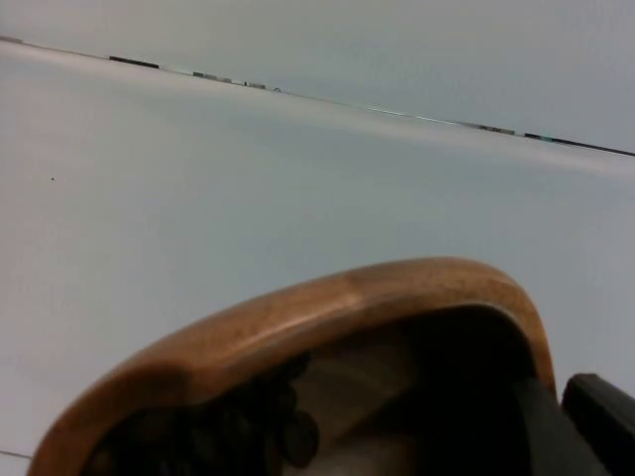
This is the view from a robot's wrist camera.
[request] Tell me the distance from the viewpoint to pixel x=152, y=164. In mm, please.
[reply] approx. 515 millimetres
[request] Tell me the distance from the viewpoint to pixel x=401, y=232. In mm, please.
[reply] approx. 506 millimetres
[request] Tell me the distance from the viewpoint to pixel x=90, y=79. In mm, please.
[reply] approx. 505 millimetres
